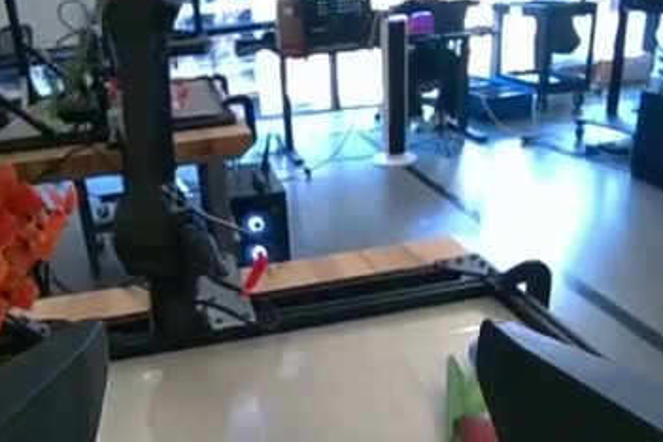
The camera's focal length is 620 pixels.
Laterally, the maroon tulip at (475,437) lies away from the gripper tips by 6.3 in to the right.
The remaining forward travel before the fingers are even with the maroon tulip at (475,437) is 11.6 in.
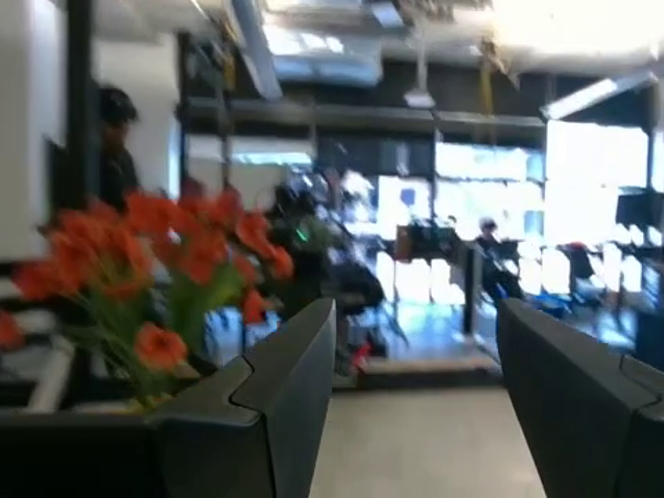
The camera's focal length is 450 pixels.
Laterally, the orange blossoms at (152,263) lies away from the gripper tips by 8.9 in to the left.
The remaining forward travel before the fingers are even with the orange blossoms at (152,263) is 11.1 in.
